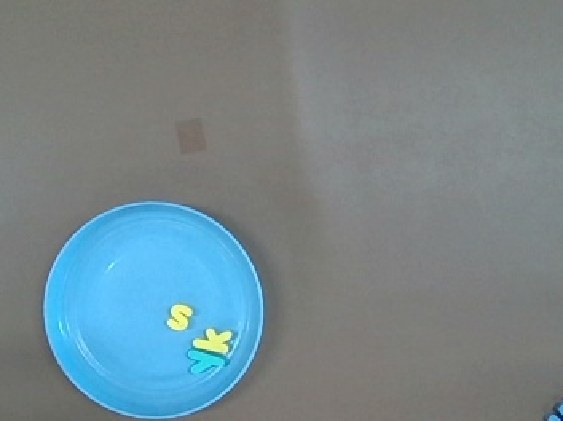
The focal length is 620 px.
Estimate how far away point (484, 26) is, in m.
0.555
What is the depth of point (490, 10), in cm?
55.4
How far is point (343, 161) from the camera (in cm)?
56.6
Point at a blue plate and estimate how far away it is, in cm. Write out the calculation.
Position in the image: (115, 318)
Opposite edges: (43, 310), (263, 310)
Size in the image = 263 - 43 = 220 px
True size: about 19.7 cm
Distance = focal length * true size / size in the image = 620 * 19.7 / 220 = 55.5 cm
